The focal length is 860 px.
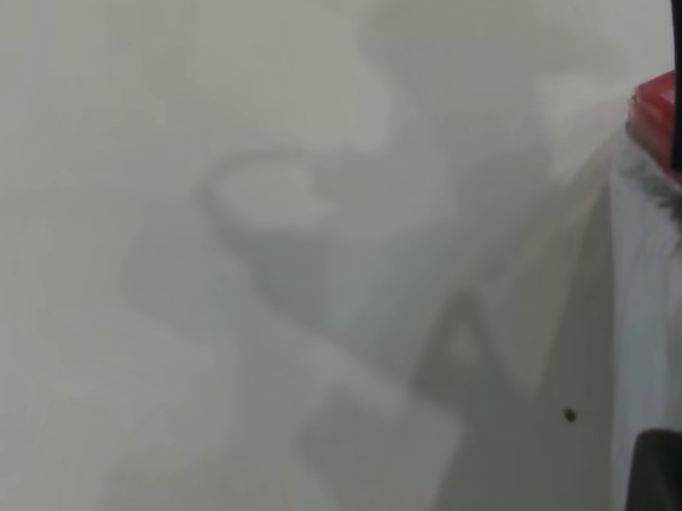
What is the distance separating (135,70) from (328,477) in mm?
191

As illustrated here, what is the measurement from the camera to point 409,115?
1.215 ft

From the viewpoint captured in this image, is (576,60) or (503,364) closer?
(503,364)

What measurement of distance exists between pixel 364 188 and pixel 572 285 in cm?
8.9

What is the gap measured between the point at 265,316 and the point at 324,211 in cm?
5.3

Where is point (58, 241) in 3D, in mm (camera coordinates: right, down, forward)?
(-99, -5, 312)

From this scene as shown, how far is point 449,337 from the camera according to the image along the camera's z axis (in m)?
0.308

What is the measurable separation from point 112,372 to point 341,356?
0.076 metres

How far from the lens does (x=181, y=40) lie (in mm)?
379

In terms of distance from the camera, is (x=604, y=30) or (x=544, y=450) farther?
(x=604, y=30)

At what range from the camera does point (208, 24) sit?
38.6cm

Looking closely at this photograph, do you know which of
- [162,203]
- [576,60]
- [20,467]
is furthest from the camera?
[576,60]

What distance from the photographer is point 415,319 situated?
0.311 metres

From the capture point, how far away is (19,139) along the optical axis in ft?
1.103

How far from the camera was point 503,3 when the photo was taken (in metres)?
0.419

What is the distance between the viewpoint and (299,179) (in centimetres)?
34.3

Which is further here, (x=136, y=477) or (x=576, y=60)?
(x=576, y=60)

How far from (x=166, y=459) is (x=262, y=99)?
0.161 meters

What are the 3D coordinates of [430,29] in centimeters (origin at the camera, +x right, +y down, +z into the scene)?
(4.1, -10.4, 40.3)

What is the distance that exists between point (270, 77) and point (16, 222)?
0.399ft

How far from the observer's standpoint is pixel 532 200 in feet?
1.151

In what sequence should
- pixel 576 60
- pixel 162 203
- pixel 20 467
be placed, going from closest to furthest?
pixel 20 467
pixel 162 203
pixel 576 60

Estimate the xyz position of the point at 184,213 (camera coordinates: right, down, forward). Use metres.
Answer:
(-0.058, -0.016, 0.326)
